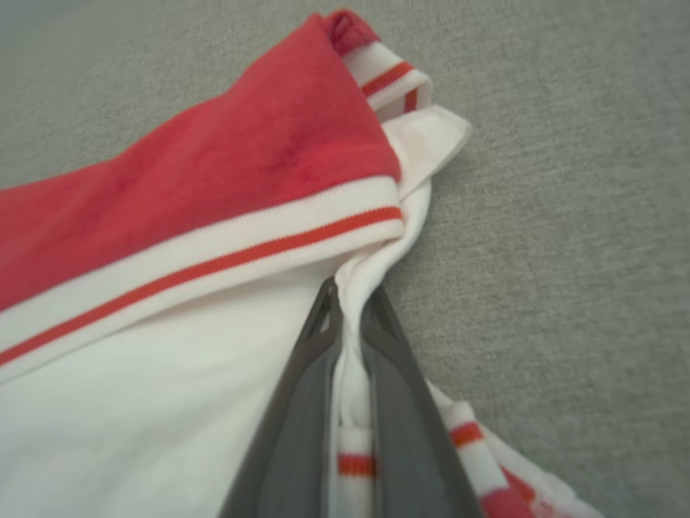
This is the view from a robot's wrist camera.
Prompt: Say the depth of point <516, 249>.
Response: 90 mm.

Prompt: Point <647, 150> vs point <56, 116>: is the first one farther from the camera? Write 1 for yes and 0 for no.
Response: 0

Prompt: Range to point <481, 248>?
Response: The depth is 93 mm.

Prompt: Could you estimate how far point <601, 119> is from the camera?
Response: 98 mm, roughly.

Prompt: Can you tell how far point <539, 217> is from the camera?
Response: 92 mm from the camera.

